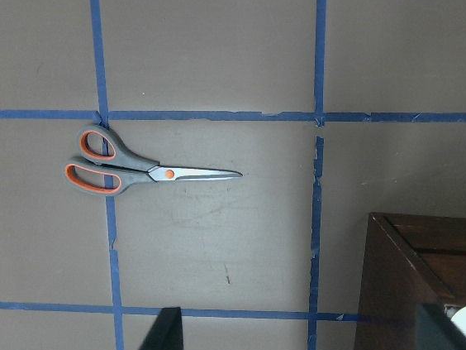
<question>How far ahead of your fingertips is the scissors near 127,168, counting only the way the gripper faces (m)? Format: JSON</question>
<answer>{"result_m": 0.285}</answer>
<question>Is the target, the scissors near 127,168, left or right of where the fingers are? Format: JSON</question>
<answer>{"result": "left"}</answer>
